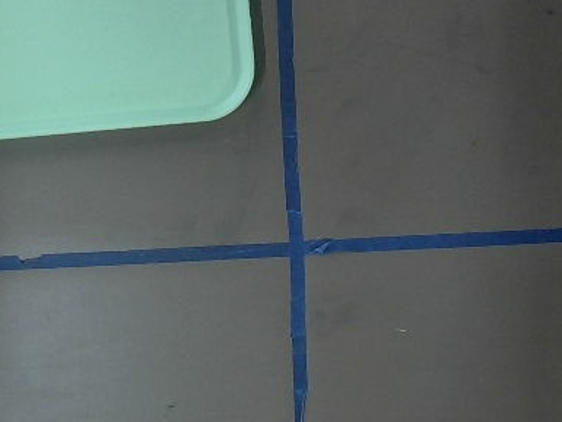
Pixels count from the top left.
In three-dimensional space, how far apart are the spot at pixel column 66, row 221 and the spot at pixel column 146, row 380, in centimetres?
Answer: approx. 12.4 centimetres
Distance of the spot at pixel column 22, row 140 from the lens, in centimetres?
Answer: approx. 44.6 centimetres
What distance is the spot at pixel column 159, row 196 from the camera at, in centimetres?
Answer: approx. 45.4 centimetres
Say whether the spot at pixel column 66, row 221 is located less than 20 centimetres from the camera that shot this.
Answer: no
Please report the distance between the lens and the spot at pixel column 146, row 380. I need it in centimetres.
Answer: approx. 47.1 centimetres
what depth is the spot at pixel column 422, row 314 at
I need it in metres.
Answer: approx. 0.471 metres
